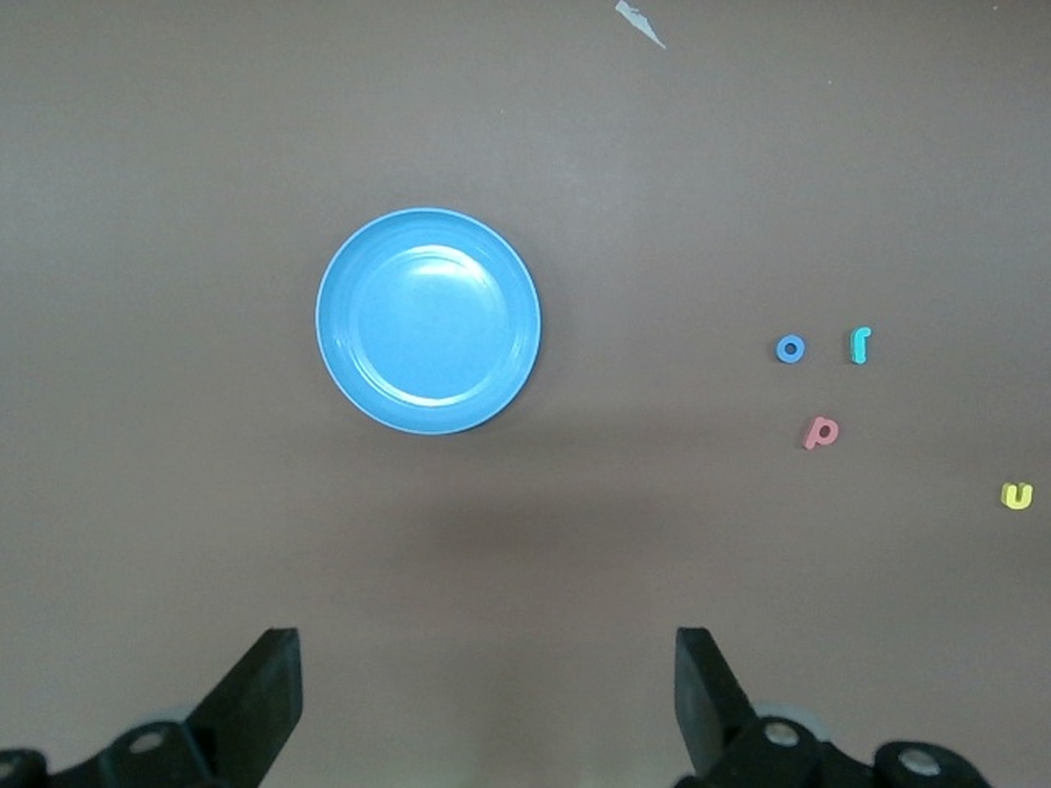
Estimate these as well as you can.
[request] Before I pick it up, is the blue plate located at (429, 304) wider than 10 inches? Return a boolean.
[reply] False
